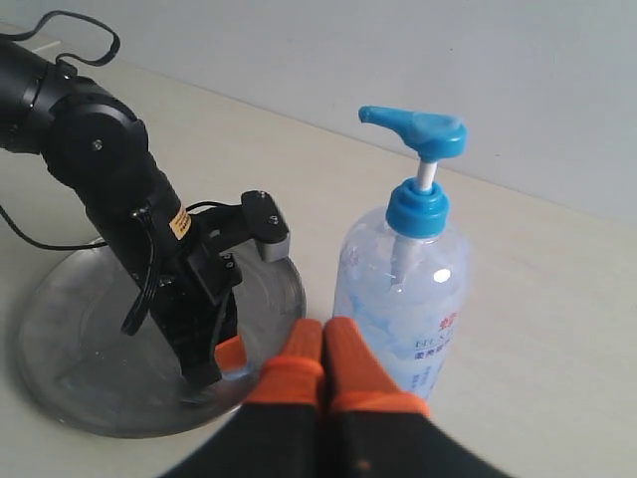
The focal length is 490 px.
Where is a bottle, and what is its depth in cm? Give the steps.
Pixel: (403, 264)
Edges: (343, 244), (467, 261)
Size in pixels = sqrt((467 - 343)^2 + (261 - 244)^2) = 125 px
Actual size: about 7.9 cm
Depth = focal length * actual size / size in pixels = 490 * 7.9 / 125 = 31.0 cm
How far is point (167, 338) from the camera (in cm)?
37.2
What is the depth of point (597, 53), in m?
0.54
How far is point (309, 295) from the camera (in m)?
0.51
